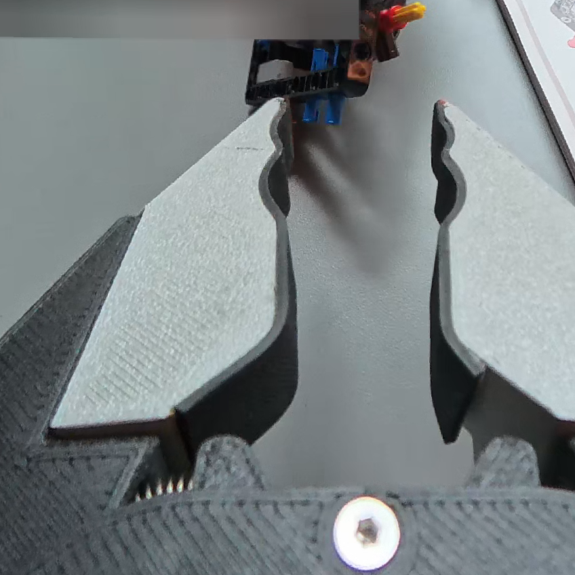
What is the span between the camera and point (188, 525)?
0.193ft

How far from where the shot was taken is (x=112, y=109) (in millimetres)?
238

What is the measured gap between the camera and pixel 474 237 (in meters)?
0.088

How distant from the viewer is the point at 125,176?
0.728 ft

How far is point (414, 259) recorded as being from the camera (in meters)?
0.182

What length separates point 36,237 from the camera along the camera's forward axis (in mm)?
220

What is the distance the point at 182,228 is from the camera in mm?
95

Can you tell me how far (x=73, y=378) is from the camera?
0.076 metres
